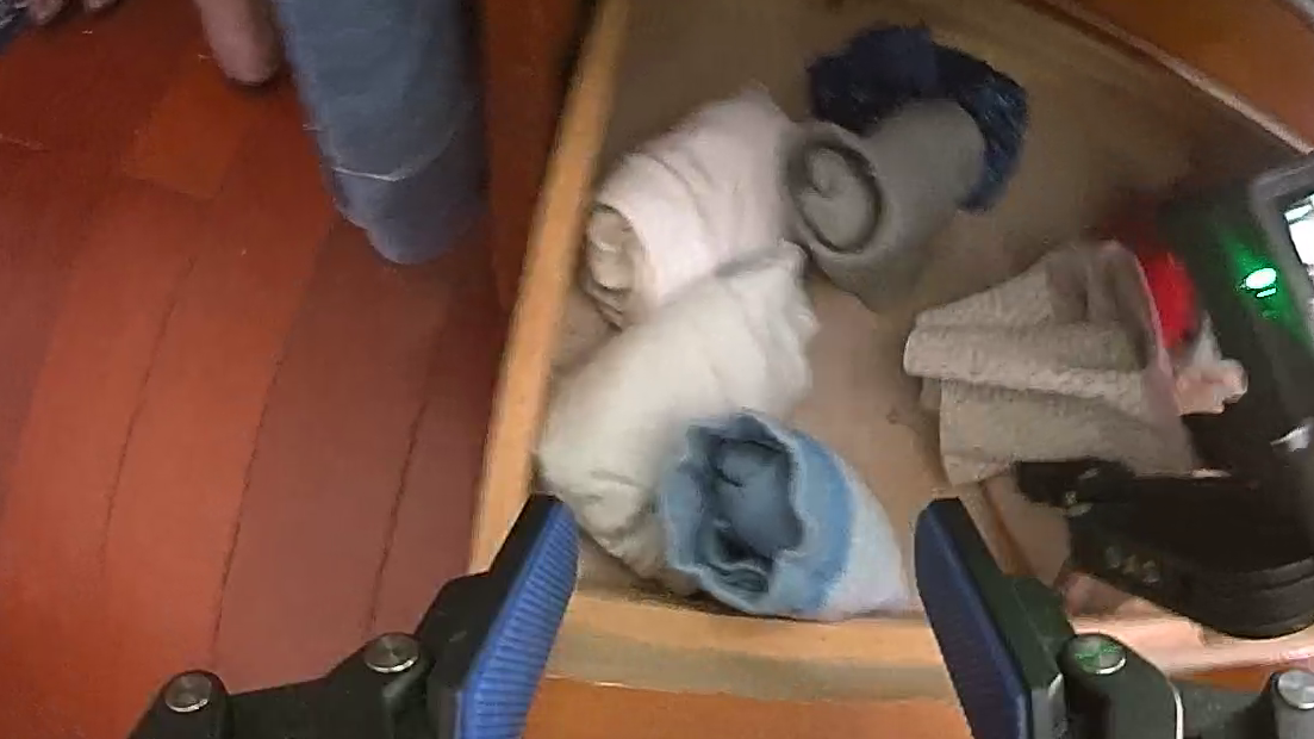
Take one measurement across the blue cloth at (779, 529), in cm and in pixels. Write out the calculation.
Real span: about 5.4 cm
Edge pixels: (758, 415), (795, 616)
Span in pixels = sqrt((795 - 758)^2 + (616 - 415)^2) = 204 px
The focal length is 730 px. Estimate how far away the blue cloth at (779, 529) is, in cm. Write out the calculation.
Depth = focal length * real span / span in pixels = 730 * 5.4 / 204 = 19.3 cm
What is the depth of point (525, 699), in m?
0.08
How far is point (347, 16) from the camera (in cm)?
16.1
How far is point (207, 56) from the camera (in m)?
0.50
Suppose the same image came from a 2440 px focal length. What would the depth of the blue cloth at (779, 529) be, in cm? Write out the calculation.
Depth = focal length * real span / span in pixels = 2440 * 5.4 / 204 = 64.6 cm
